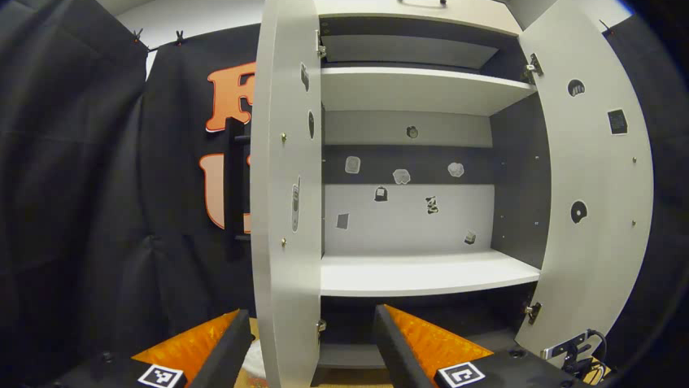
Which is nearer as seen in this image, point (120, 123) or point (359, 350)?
point (359, 350)

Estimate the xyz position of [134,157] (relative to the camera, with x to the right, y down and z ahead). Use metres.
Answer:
(-0.729, -0.148, 0.687)

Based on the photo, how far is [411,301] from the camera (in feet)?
2.14

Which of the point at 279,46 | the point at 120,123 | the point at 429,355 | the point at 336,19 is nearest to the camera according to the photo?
the point at 429,355

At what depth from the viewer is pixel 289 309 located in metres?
0.22

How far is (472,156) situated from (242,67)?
0.80 meters

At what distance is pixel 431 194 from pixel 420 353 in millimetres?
587

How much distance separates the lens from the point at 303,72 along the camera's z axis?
10.79 inches

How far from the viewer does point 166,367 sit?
65 mm

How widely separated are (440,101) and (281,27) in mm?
488

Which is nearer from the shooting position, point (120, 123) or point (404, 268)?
point (404, 268)

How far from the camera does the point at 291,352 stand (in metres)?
0.22

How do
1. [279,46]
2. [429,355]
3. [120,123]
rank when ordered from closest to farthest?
1. [429,355]
2. [279,46]
3. [120,123]

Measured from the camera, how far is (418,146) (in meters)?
0.64

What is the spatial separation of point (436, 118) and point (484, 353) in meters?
0.67

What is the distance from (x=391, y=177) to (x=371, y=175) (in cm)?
5.2

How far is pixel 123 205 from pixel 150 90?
0.52 m

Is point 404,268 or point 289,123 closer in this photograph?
point 289,123

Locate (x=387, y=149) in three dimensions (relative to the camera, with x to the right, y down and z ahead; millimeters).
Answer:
(111, -127, 645)

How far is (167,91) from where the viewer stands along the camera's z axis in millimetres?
742

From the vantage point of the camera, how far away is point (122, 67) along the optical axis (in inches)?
23.51

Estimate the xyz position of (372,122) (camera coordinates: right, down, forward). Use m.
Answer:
(0.074, -0.208, 0.645)

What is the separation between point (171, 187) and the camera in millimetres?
752
